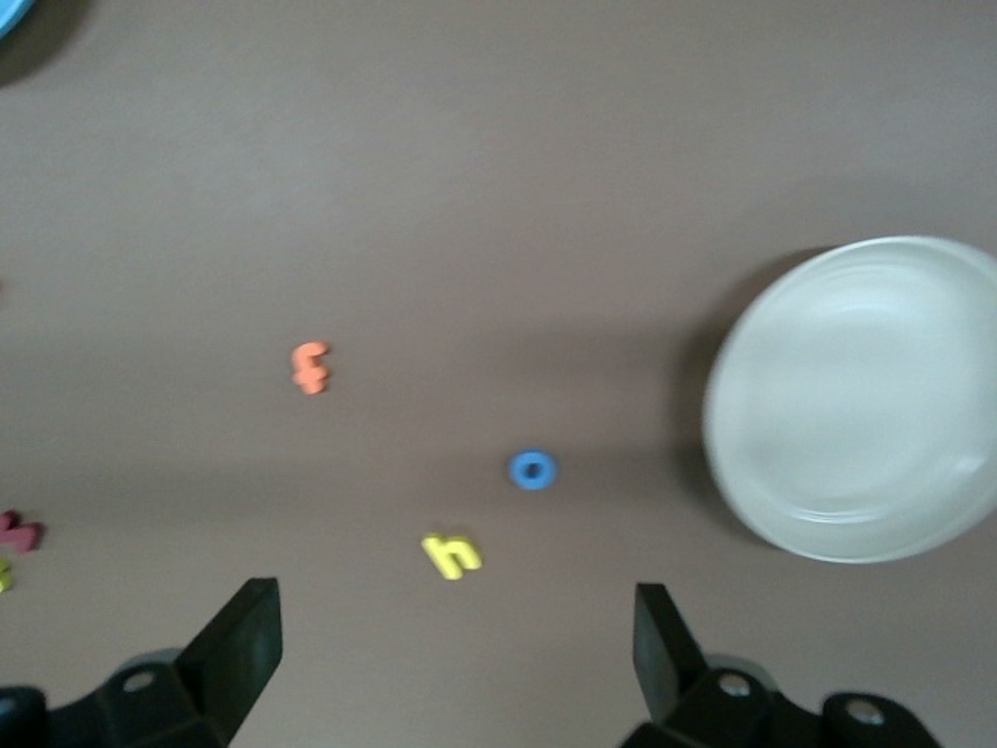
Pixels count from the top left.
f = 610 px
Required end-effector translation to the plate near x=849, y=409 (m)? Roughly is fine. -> 0.23 meters to the right, then 0.02 meters up, then 0.21 meters forward.
